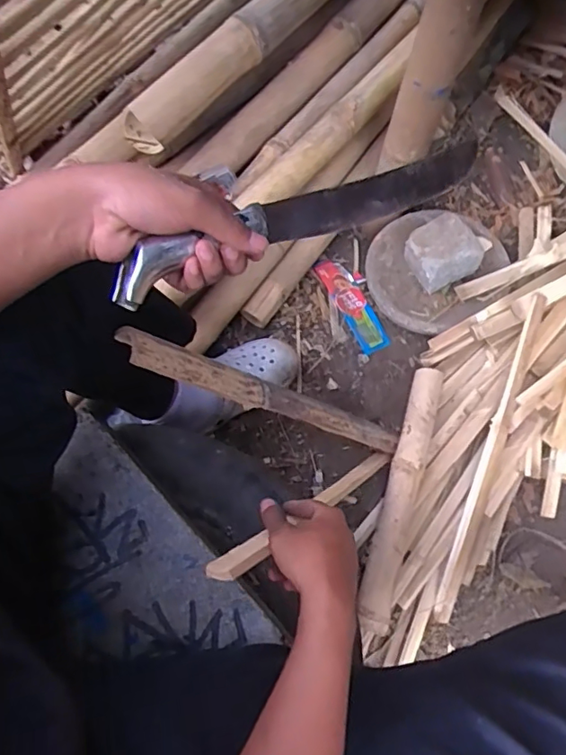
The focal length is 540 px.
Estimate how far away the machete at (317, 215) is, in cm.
45.5
